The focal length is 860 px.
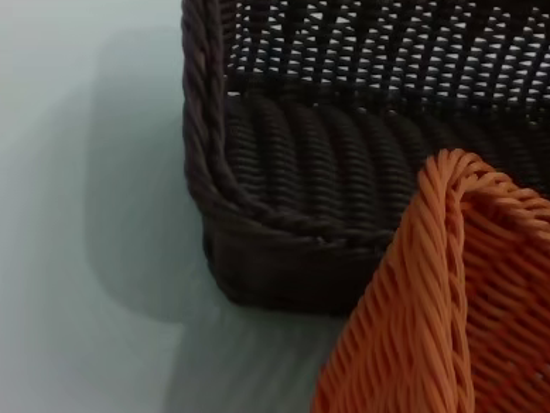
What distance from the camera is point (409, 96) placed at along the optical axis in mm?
566

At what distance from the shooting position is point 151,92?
51.3 cm

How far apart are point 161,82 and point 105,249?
0.140m

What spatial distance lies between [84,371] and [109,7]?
0.855 ft

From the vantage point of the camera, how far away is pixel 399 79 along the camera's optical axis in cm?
55.3

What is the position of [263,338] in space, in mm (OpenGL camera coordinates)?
(-5, -65, -417)

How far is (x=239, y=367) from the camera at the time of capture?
15.84 inches

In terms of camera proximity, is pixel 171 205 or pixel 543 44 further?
pixel 543 44

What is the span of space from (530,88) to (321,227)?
0.264m

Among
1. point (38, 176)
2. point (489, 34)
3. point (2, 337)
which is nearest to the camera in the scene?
point (2, 337)

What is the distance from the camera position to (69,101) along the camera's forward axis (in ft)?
1.572

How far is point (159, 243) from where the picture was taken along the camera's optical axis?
43.9cm

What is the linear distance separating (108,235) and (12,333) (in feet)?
0.256

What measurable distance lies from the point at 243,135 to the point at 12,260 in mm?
171

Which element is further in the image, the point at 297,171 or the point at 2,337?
the point at 297,171

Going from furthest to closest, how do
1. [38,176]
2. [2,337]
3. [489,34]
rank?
[489,34] → [38,176] → [2,337]

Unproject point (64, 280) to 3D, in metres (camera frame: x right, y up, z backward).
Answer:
(-0.099, -0.035, -0.401)

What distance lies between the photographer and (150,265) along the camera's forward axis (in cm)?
42.7

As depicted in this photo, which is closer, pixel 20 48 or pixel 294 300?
pixel 294 300

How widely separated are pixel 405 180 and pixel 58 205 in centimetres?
20.5

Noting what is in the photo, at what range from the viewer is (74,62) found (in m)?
0.500

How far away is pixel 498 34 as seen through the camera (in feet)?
1.777

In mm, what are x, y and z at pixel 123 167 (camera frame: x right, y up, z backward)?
(-82, 21, -465)
